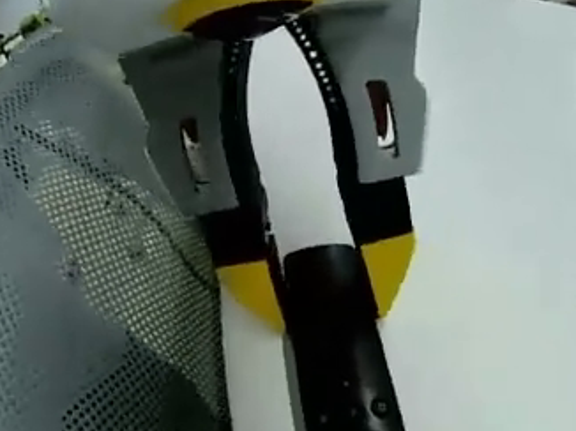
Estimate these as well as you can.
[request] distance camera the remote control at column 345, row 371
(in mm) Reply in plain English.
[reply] Looks like 136 mm.
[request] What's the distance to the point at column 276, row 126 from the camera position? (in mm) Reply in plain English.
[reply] Close to 294 mm.
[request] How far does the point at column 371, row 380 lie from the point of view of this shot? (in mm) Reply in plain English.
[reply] Approximately 132 mm.
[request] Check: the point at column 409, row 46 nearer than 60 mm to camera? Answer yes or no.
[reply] No
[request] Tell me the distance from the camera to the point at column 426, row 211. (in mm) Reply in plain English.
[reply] Approximately 201 mm.
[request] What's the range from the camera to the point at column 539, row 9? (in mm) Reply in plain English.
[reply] Somewhere near 576 mm.
